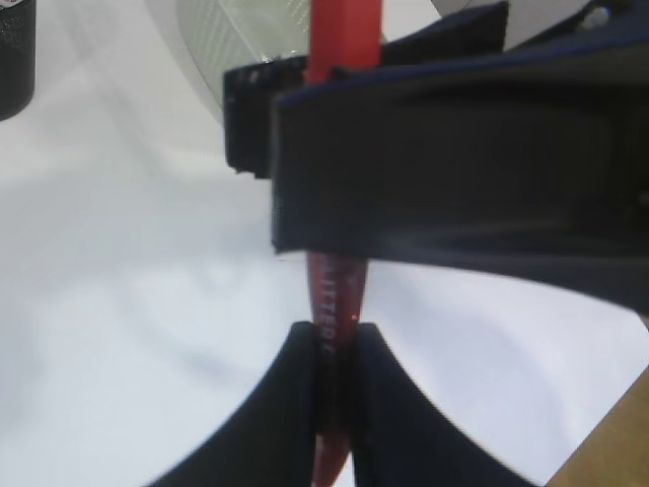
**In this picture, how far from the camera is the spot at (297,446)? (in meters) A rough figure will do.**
The spot at (297,446) is at a depth of 0.07 metres.

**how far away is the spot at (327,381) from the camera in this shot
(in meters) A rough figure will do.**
The estimated depth of the spot at (327,381) from the camera is 0.10 metres.

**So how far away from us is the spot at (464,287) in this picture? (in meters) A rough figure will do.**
The depth of the spot at (464,287) is 0.51 metres.

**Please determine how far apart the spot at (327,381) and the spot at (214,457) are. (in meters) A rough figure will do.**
Measured point to point, the spot at (327,381) and the spot at (214,457) are 0.04 metres apart.

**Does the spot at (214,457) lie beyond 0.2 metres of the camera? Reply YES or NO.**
NO

